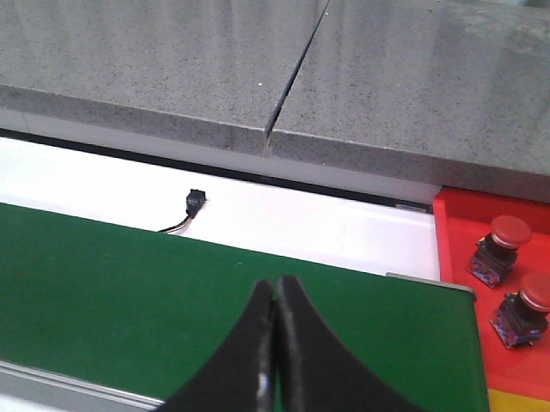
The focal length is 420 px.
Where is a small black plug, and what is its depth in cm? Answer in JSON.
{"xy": [195, 199], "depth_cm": 53.3}
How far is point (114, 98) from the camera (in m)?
0.544
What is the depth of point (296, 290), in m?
0.104
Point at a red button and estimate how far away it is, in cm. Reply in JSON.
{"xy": [510, 229], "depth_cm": 42.3}
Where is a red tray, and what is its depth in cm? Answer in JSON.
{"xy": [465, 214], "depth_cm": 53.1}
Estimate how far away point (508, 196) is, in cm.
49.9
